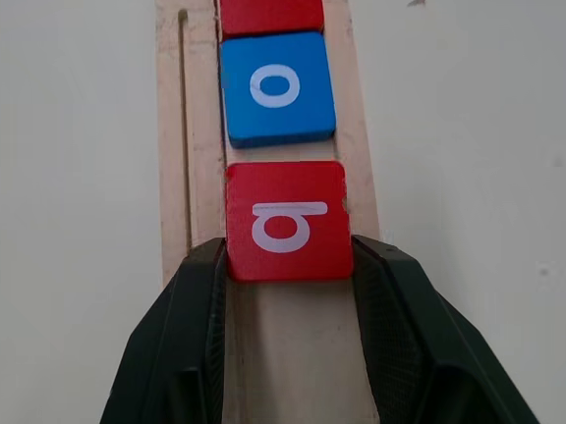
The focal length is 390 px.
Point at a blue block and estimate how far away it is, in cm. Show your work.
Position in the image: (275, 76)
Endpoints: (272, 35), (283, 143)
Size in the image = √((283 − 272)² + (143 − 35)²) = 109 px
Physical size ≈ 3.2 cm
Distance = focal length × physical size / size in the image = 390 × 3.2 / 109 = 11.4 cm
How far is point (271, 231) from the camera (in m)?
0.094
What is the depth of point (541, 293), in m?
0.115
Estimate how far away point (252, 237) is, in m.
0.093
